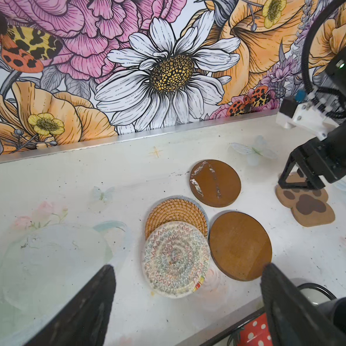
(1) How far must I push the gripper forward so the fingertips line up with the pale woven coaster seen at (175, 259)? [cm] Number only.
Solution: 15.3
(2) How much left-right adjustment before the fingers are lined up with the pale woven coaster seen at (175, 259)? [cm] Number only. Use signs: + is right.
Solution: -1.9
